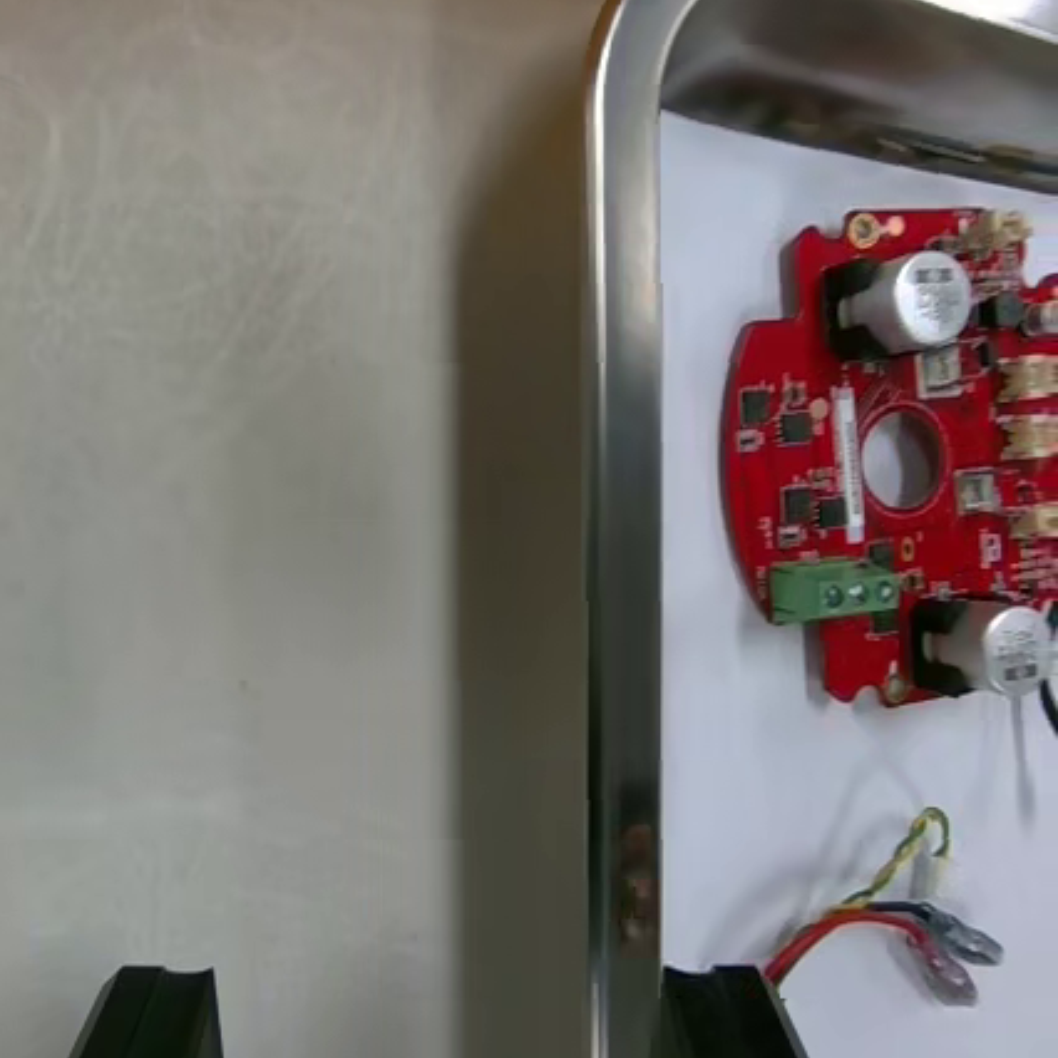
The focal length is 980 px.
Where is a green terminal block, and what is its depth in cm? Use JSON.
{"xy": [791, 589], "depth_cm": 17.1}
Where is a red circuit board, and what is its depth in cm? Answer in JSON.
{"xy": [977, 525], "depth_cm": 18.3}
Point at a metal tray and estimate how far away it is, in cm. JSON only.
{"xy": [786, 21], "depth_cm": 14.7}
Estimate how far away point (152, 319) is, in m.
0.131
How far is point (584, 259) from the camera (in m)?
0.128
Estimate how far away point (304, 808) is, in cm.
14.2
